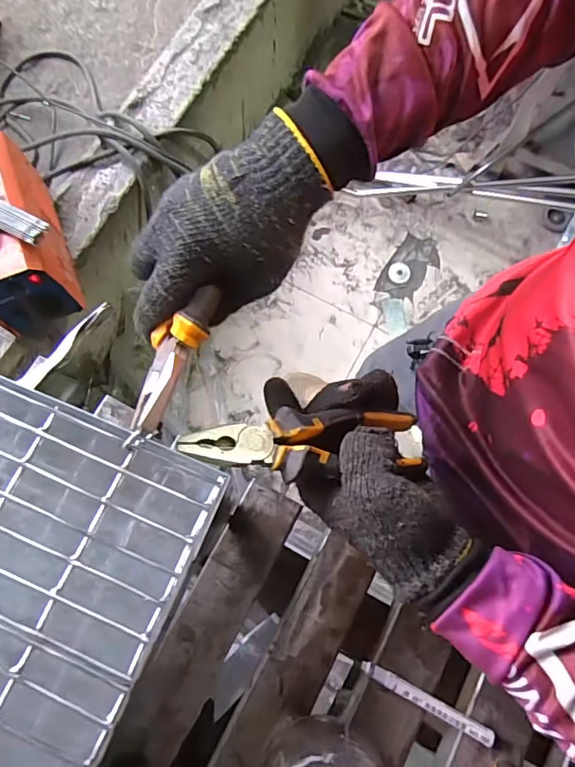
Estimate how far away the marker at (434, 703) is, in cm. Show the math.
Opposite edges: (361, 664), (495, 742)
Physical size across the line of sight ≈ 11.6 cm
Apparent size = √((495 − 361)² + (742 − 664)²) = 155 px
Focal length ≈ 500 px
Depth = focal length × physical size ÷ apparent size = 500 × 11.6 ÷ 155 = 37.4 cm
